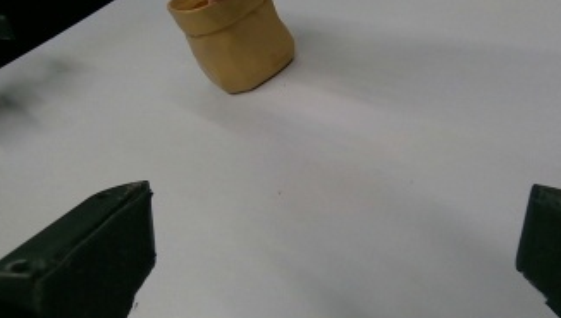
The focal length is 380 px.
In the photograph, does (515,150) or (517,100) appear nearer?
(515,150)

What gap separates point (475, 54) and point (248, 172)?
182 millimetres

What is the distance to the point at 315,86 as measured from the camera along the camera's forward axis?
0.967 feet

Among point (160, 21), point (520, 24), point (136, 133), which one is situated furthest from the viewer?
point (160, 21)

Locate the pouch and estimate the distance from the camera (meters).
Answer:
(231, 30), 0.280 meters

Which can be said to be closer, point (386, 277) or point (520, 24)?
point (386, 277)

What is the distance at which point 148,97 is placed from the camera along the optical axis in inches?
14.46

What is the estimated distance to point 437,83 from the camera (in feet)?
0.832

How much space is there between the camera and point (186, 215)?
24.5cm

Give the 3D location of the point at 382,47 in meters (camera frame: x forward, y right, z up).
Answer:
(0.304, 0.084, 0.092)

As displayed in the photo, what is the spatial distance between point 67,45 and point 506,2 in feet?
1.804

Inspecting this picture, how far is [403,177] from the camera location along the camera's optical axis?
20.9 cm

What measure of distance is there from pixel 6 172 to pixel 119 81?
13.8 cm

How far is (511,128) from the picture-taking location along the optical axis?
208 mm

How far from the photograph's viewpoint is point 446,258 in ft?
0.559

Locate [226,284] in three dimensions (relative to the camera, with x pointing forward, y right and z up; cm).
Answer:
(20.1, -2.9, -6.7)

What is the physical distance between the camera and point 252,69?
305 mm

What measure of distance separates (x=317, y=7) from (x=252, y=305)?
0.310 metres
